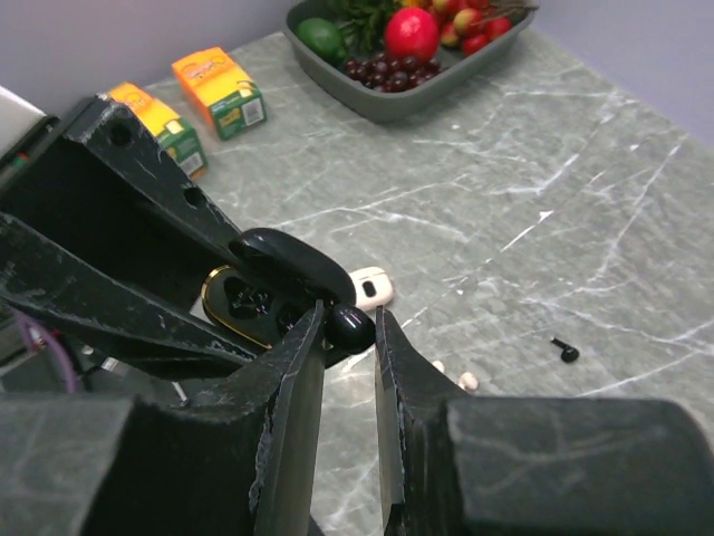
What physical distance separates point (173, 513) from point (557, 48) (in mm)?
846

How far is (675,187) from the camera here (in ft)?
1.900

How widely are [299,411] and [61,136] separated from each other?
13.7cm

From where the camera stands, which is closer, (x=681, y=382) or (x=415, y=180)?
(x=681, y=382)

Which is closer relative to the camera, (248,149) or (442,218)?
(442,218)

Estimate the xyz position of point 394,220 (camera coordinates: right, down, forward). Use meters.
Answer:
(0.035, -0.054, 0.533)

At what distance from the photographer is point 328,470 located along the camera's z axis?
86mm

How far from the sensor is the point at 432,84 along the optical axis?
1.841 feet

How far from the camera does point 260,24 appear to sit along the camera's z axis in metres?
0.712

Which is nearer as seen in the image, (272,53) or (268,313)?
(268,313)

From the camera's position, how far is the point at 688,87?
604mm

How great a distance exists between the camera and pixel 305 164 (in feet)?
1.871

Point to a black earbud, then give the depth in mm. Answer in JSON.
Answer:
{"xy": [351, 323], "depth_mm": 129}

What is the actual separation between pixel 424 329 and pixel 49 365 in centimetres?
37.5

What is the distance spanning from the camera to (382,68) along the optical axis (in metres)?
0.590

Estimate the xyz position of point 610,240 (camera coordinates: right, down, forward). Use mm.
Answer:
(300, -30, 533)

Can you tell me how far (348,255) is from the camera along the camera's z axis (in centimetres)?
50.6

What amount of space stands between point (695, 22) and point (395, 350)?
0.699 m
